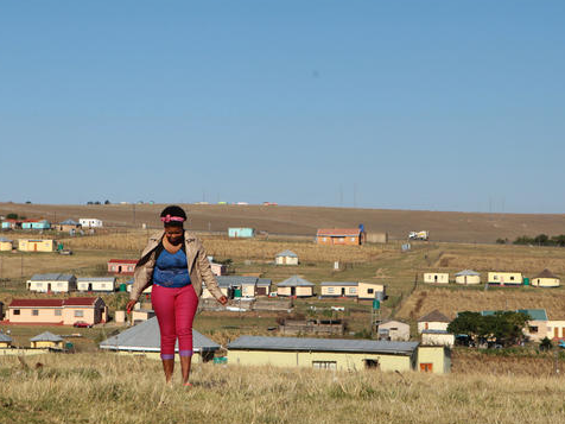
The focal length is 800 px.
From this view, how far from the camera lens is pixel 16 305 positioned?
217ft

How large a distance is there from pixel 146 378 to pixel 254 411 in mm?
3247

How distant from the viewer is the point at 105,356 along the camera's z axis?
1889 centimetres

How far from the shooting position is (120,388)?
9.61 m

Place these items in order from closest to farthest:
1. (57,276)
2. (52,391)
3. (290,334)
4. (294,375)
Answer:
(52,391) → (294,375) → (290,334) → (57,276)

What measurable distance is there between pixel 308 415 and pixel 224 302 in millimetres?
2657

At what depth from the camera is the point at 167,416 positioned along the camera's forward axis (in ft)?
27.5

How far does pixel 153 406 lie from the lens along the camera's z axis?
8.77m

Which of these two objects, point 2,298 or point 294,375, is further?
point 2,298

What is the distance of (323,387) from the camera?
37.6 ft

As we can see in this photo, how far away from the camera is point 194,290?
37.1ft

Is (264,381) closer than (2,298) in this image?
Yes

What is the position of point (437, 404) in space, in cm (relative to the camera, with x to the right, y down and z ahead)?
(201, 250, 1033)

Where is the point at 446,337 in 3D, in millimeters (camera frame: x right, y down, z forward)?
(11920, 9129, 57803)

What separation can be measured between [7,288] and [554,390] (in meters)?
73.0

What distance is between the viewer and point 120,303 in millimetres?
72421

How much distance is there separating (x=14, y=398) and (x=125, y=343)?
2798cm

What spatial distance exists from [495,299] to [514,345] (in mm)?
21218

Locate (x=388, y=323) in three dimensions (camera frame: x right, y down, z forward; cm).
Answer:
(779, 819, 5854)

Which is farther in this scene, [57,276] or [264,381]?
[57,276]

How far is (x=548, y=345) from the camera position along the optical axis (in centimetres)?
5629

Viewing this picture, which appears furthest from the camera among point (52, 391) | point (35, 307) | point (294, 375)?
point (35, 307)

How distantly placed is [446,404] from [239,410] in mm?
3097
